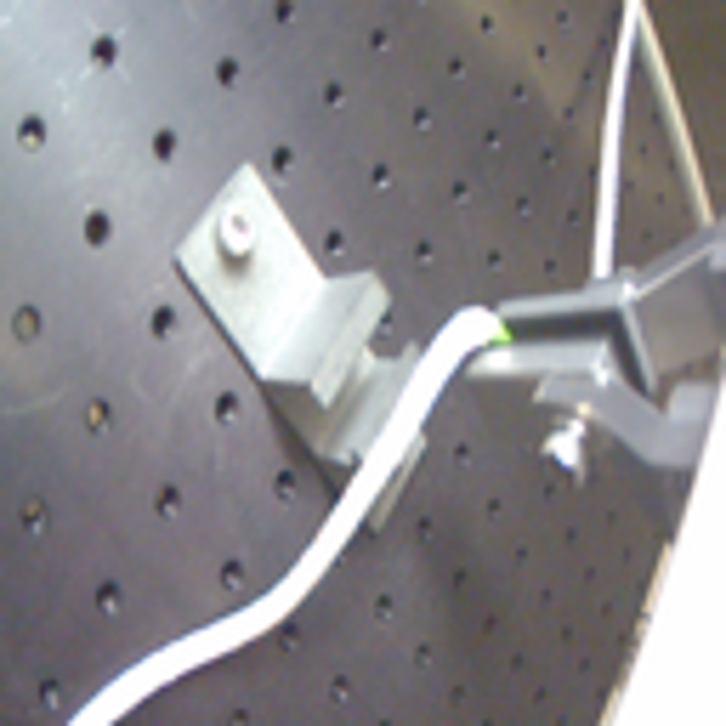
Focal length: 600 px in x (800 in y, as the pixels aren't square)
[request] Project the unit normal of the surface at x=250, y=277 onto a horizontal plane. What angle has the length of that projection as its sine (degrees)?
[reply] about 2°
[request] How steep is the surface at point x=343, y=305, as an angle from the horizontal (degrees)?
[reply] about 88°
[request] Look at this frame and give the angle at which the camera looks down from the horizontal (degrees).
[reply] about 54°
